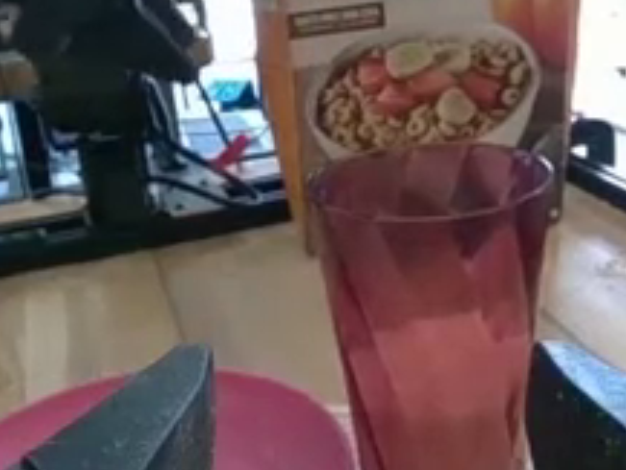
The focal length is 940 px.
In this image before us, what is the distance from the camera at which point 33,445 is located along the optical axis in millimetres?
470

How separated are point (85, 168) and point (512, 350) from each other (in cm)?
47.6

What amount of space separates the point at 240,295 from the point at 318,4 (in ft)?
0.68

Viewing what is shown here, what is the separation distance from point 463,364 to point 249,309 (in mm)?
311

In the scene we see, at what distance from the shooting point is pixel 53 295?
70.0 cm

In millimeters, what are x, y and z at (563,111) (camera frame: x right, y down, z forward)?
(195, -96, 732)

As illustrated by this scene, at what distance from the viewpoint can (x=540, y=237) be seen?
344mm

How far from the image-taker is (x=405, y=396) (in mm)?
352

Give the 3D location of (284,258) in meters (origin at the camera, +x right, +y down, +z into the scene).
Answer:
(-0.022, 0.018, 0.723)

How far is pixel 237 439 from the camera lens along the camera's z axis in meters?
0.47

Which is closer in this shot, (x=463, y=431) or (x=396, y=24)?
(x=463, y=431)

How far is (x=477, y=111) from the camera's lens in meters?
0.70

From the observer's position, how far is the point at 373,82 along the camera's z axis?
66.7 centimetres

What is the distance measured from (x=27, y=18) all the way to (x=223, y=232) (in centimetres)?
37.0

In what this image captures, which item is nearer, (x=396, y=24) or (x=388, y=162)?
(x=388, y=162)

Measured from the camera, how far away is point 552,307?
1.950ft

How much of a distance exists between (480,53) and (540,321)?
0.22 m

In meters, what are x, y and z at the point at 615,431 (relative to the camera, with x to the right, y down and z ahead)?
(0.027, 0.018, 0.085)

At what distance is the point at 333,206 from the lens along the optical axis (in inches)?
14.47

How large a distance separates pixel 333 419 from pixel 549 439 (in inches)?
13.88
